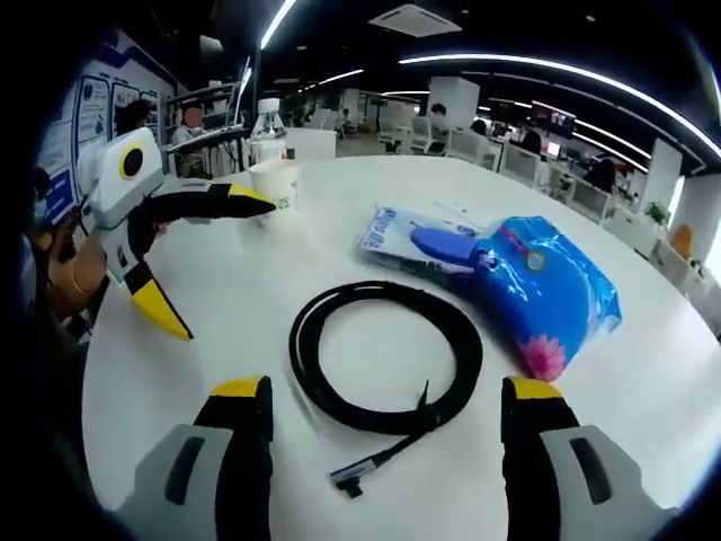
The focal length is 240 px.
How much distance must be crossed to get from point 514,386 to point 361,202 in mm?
367

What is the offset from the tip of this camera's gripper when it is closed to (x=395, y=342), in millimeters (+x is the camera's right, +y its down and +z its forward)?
(-3, -4, 49)

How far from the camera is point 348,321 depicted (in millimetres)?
187

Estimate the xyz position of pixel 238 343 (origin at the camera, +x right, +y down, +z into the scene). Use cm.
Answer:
(-11.3, 5.3, 15.5)

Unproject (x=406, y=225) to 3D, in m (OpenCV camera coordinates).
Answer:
(0.027, -0.063, 0.305)

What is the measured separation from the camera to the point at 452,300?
219mm

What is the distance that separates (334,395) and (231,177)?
25.79 inches

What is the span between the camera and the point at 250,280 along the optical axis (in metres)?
0.214

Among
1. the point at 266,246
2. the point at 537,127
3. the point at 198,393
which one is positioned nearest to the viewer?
the point at 198,393

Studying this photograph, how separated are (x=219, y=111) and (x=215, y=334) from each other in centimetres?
493.7

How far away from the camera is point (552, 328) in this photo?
0.137m

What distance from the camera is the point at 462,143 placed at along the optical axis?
8.881 feet

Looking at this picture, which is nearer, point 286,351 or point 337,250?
point 286,351

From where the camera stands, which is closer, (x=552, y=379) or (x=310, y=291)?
(x=552, y=379)

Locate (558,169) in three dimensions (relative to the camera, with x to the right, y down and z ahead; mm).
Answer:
(2110, -1280, 2151)

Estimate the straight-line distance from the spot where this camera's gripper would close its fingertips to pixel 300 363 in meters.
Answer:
0.064

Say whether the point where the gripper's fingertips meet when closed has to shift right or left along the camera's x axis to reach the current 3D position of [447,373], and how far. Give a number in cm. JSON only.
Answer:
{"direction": "right", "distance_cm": 3.3}

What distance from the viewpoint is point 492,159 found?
3079mm

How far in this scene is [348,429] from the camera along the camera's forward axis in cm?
11.9

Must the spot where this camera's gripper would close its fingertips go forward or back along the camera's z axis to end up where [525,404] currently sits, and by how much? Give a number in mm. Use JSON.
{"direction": "back", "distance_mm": 55}

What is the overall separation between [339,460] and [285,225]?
0.279 metres

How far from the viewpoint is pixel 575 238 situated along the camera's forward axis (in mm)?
414

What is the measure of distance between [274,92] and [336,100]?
147.8 cm

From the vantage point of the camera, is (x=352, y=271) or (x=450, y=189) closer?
(x=352, y=271)

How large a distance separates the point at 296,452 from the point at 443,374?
0.362 ft

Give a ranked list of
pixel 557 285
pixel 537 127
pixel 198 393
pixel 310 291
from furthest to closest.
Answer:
pixel 537 127
pixel 310 291
pixel 557 285
pixel 198 393

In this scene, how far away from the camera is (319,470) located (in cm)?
9.5
